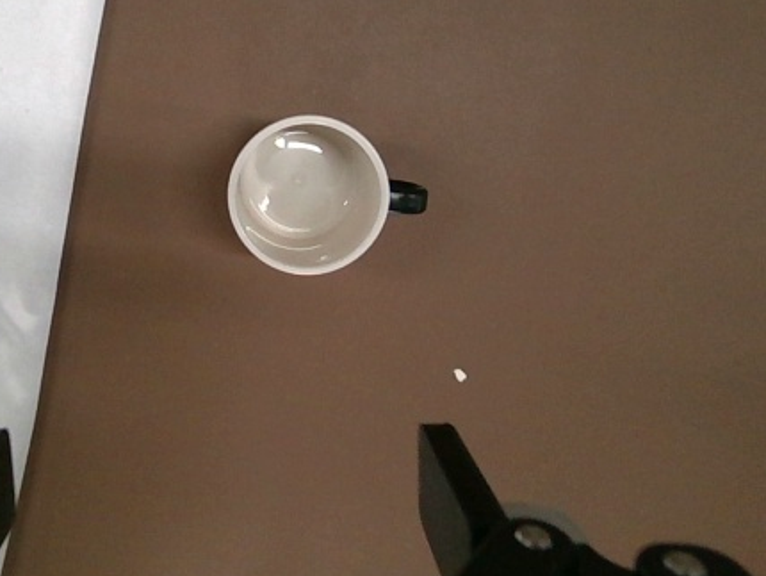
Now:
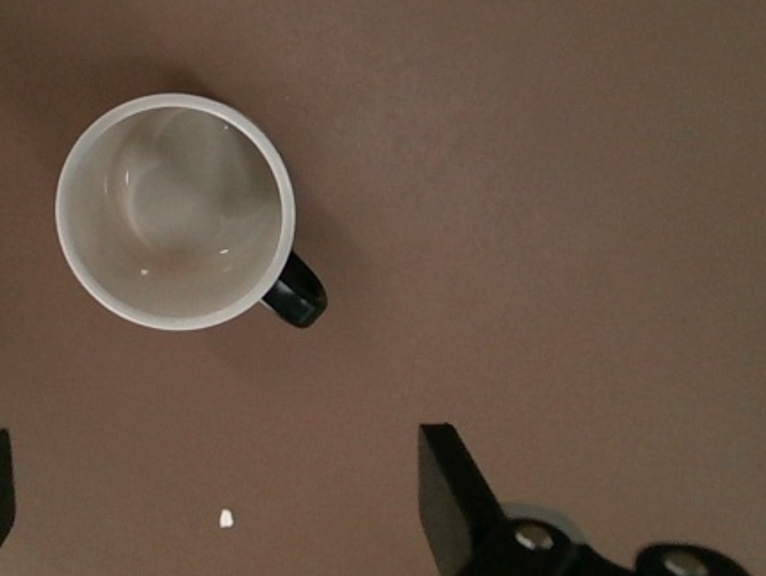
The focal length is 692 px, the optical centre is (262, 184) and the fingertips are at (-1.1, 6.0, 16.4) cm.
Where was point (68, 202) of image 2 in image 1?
[253, 230]
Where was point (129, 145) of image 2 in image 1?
[248, 185]
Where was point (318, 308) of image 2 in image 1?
[423, 194]
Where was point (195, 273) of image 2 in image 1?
[338, 229]
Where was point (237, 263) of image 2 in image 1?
[358, 202]
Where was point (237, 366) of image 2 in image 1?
[400, 269]
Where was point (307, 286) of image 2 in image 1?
[407, 187]
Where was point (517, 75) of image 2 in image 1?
out of view
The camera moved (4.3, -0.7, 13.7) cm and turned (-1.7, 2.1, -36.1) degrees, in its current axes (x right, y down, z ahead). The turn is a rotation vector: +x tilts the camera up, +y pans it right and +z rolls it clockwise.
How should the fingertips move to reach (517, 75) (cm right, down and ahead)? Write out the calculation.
Match in image 1: out of view, so can't triangulate
Depth ~ 34.3 cm
Right of the camera = (x - centre x) * depth / focal length = (517 - 262) * 34.3 / 692 = 12.6 cm
Down from the camera = (y - centre y) * depth / focal length = (75 - 184) * 34.3 / 692 = -5.4 cm
From the fingertips = (right, down, depth) - fingertips = (12.6, -5.4, 34.3) - (-1.1, 6.0, 16.4) = (13.7, -11.4, 17.9) cm
Between the fingers? no
